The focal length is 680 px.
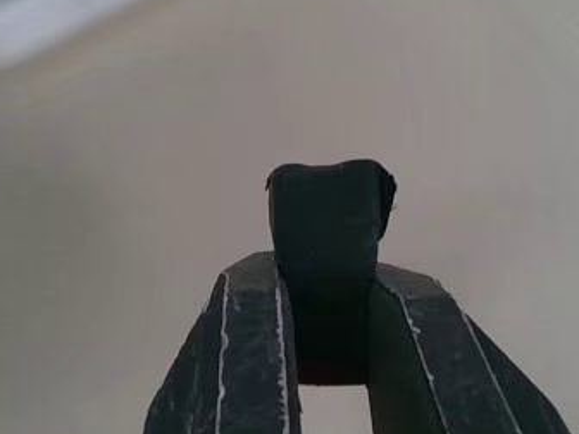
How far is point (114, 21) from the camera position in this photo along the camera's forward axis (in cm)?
16.3

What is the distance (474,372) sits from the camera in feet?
0.225

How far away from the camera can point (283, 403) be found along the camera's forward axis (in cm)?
6.3

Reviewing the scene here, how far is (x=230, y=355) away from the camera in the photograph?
0.069 metres

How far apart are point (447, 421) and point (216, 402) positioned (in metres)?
0.021

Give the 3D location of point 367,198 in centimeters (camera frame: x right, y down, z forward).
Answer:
(1.0, -0.2, 9.1)

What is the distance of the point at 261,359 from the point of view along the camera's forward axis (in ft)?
0.226

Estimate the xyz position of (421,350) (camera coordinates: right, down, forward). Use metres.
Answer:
(0.014, 0.014, 0.071)

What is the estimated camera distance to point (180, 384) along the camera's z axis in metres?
0.067

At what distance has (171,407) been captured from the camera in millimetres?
65

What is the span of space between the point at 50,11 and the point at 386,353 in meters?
0.118

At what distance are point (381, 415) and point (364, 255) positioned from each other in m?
0.020

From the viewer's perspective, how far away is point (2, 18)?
151 millimetres

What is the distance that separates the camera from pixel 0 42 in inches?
6.12

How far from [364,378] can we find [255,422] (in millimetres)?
33

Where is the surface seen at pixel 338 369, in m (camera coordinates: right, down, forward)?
(0.007, 0.020, 0.091)
